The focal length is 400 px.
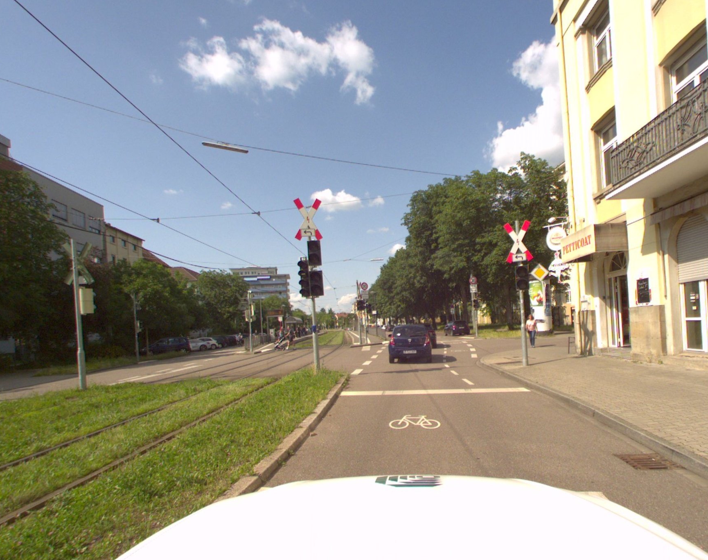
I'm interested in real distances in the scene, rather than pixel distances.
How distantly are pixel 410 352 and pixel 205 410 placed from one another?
28.4 feet

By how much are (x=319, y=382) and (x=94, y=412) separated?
451 centimetres

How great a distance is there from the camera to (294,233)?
12.3m

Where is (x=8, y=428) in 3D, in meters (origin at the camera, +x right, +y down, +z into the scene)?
(-6.01, 2.62, 7.57)

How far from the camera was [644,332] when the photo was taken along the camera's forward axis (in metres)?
9.56

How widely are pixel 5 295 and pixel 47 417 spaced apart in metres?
20.1

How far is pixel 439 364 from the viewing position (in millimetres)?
14078

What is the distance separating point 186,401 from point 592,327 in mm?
11984

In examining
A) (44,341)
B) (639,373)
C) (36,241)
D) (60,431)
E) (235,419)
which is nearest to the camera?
(235,419)

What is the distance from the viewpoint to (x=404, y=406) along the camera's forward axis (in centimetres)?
703

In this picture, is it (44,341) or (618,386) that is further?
(44,341)

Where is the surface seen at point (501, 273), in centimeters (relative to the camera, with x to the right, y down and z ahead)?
(1130, -51, 2924)

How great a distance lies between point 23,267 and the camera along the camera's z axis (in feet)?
87.0

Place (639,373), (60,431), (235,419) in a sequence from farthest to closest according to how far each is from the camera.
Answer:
(639,373), (60,431), (235,419)

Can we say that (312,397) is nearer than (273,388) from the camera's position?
Yes

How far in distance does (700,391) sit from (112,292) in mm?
40579

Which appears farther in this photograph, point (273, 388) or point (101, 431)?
point (273, 388)

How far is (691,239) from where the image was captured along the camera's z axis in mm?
8434

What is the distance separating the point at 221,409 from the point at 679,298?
34.4 ft

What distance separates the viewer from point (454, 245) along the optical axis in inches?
1389

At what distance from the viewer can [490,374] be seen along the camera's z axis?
36.1 feet

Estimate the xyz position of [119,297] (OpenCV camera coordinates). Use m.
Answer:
(-20.08, 1.72, 37.56)

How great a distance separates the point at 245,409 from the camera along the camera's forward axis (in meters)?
7.00
